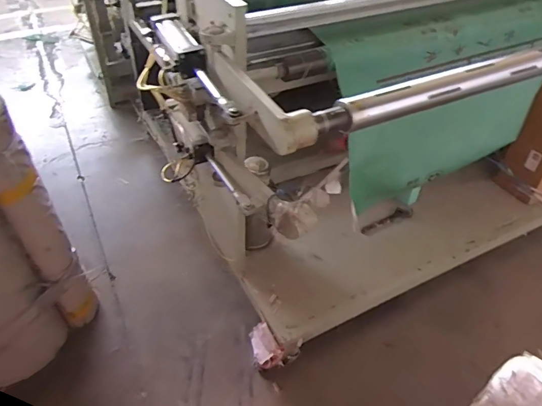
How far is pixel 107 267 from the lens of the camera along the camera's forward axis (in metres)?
1.70

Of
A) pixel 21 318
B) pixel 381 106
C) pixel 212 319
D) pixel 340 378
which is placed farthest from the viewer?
pixel 212 319

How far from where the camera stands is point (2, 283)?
3.611 feet

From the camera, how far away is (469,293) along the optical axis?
1812mm

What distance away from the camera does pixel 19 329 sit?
1.22m

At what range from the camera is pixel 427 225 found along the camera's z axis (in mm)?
1795

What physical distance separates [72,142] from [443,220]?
2.01m

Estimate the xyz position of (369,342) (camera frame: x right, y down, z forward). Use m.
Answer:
(0.425, 0.611, 1.769)

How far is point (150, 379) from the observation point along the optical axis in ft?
4.58

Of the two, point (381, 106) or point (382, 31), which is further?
point (382, 31)

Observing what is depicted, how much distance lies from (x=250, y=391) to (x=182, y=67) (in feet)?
3.63

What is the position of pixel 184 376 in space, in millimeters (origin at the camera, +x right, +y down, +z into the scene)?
(-316, 631, 1426)

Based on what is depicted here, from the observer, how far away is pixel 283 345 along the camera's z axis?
1.37 metres

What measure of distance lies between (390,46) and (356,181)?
45.4cm

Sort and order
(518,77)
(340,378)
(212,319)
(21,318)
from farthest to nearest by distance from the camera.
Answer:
(212,319) → (340,378) → (21,318) → (518,77)

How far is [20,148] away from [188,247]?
2.896 ft

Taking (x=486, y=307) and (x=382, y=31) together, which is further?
(x=486, y=307)

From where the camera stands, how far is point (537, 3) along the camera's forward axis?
4.837 ft

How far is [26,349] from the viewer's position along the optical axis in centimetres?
127.1

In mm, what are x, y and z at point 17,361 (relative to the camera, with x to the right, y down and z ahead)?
(-830, 517, 1252)

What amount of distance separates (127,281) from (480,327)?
1.54m

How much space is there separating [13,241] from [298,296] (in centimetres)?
94.9

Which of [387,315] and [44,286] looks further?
[387,315]
